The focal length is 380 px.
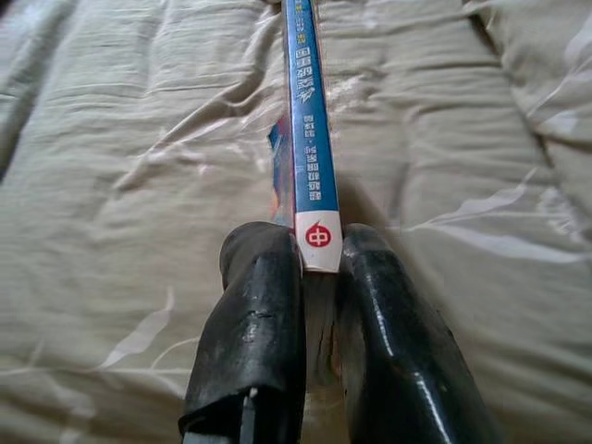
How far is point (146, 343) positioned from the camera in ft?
0.91

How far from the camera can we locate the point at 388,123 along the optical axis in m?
0.35

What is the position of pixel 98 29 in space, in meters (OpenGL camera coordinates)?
(-0.276, 0.269, -0.523)

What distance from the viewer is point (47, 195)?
0.37 metres

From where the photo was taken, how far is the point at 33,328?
0.985 feet

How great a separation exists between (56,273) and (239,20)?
1.221ft

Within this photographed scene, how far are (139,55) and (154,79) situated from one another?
0.06 metres

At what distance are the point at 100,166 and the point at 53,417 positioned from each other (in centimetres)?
23.1

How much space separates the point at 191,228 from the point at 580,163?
295 mm

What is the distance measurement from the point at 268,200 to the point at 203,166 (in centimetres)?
8.1

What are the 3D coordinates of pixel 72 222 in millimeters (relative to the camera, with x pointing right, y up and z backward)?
(-209, -4, -351)

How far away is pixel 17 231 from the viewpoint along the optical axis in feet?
1.16

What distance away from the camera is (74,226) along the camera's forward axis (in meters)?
0.35

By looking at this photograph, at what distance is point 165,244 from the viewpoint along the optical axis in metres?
0.32

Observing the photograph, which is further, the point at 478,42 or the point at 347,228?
the point at 478,42

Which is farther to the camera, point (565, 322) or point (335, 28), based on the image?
point (335, 28)

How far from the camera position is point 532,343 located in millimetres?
227

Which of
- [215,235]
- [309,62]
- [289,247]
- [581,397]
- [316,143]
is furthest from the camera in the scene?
[215,235]

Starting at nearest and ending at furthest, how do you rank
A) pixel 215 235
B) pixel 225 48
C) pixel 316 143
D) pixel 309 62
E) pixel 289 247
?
pixel 289 247, pixel 316 143, pixel 309 62, pixel 215 235, pixel 225 48

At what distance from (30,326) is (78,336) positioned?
46 mm

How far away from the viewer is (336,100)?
0.38 m

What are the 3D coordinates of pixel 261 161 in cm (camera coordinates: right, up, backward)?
(-3.0, 5.4, -35.4)

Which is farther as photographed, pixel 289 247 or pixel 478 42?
pixel 478 42
